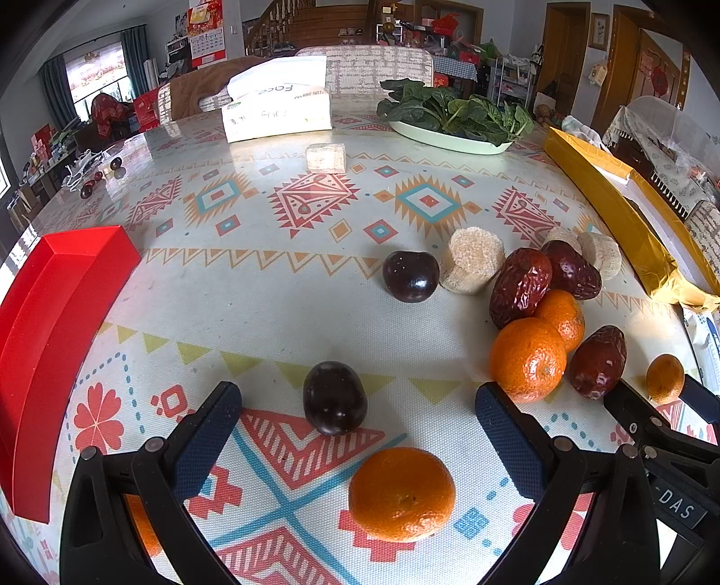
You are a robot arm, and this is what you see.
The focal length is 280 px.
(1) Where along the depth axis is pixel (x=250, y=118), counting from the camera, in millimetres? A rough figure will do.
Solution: Close to 269 mm.
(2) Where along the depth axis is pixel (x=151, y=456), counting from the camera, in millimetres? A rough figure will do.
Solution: Close to 54 mm.
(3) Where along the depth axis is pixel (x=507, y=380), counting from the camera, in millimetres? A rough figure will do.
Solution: Close to 96 mm.
